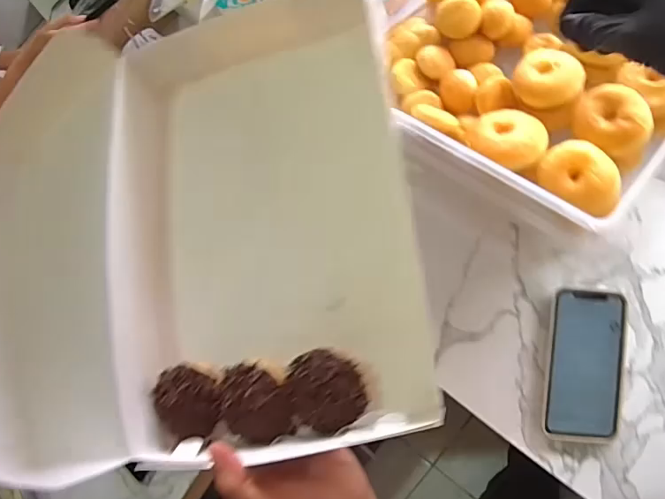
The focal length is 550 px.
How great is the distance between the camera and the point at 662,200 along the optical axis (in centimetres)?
49.9

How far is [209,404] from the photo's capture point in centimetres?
31.9

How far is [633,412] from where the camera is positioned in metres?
0.45

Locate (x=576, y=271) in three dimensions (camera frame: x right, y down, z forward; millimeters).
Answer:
(246, 20, 512)

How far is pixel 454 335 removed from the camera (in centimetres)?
54.2

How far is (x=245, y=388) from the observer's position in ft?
1.03

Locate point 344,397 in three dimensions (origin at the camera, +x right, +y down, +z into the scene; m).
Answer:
(0.005, 0.083, 0.303)

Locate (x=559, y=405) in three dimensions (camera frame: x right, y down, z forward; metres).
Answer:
(0.213, 0.149, 0.472)

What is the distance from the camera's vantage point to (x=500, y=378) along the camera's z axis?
0.51 metres

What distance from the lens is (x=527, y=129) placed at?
459mm

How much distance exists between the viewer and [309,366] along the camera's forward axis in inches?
12.19

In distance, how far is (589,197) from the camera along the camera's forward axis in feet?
1.34

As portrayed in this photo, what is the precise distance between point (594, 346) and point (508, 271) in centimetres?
11.9
